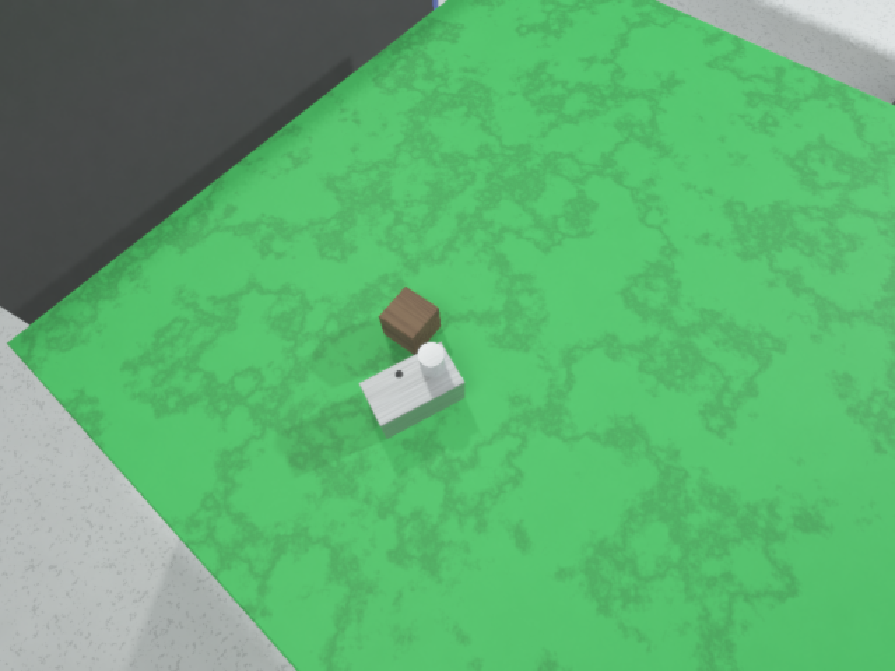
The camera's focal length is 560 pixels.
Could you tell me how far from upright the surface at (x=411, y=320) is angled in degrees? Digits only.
90
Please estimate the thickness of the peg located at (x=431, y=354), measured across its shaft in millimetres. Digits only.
20
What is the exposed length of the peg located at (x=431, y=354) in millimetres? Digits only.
24
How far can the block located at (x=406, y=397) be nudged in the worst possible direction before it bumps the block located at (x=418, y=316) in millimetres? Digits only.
14
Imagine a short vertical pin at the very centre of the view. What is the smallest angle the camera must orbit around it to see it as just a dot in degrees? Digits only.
26
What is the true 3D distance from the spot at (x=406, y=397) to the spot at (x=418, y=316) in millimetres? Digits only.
72
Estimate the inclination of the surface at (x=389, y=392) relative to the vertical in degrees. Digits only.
90
